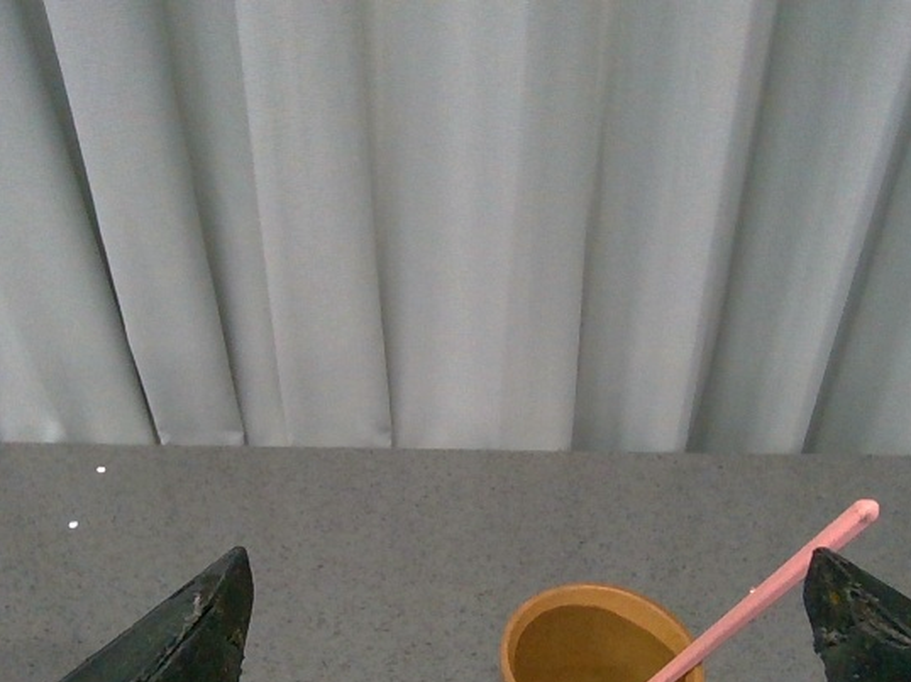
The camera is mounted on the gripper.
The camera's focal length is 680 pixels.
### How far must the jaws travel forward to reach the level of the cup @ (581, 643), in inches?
5.8in ahead.

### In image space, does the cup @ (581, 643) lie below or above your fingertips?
The cup @ (581, 643) appears below the fingertips in the picture.

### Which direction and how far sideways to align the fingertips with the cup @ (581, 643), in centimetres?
Approximately 5.0cm right.

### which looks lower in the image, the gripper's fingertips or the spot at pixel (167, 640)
In the image, the spot at pixel (167, 640) appears lower than the gripper's fingertips.

